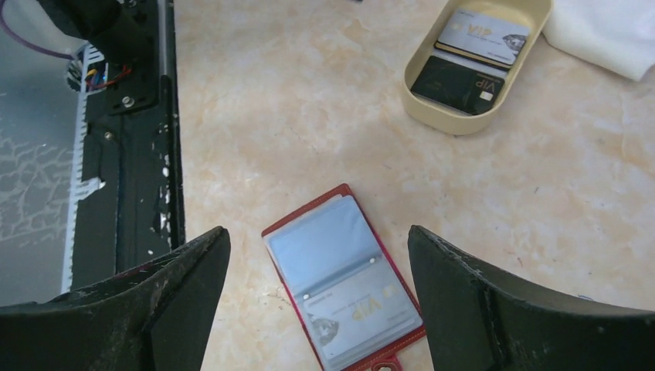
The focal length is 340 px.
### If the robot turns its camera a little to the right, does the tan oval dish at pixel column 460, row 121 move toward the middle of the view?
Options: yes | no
yes

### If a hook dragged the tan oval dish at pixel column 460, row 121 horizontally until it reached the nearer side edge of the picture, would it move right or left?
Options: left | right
right

